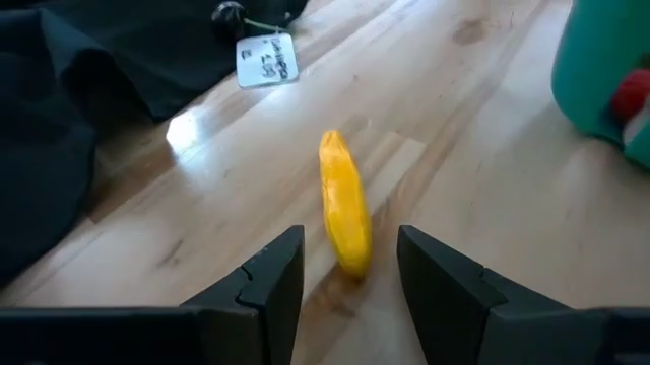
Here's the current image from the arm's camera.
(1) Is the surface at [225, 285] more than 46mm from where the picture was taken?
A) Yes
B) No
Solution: A) Yes
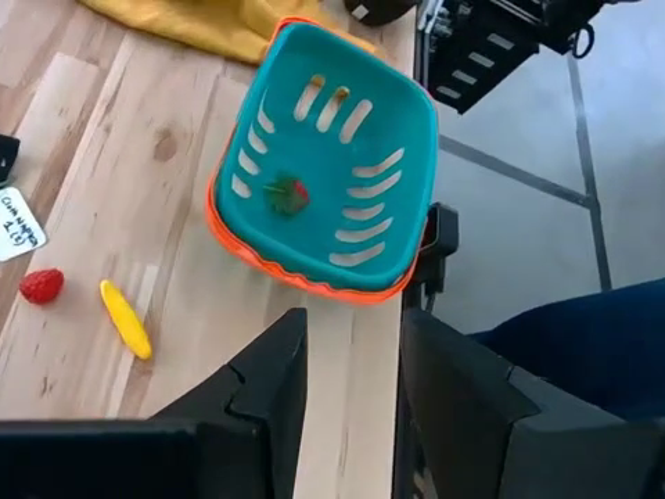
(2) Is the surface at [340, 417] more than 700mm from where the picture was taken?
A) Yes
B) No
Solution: B) No
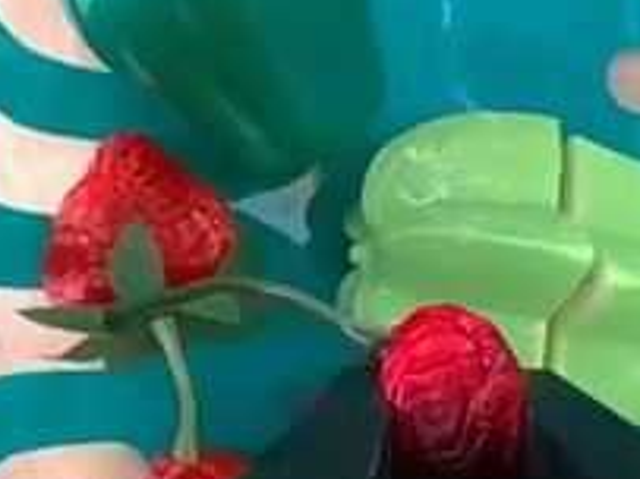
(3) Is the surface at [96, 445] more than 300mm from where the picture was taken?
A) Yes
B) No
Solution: B) No
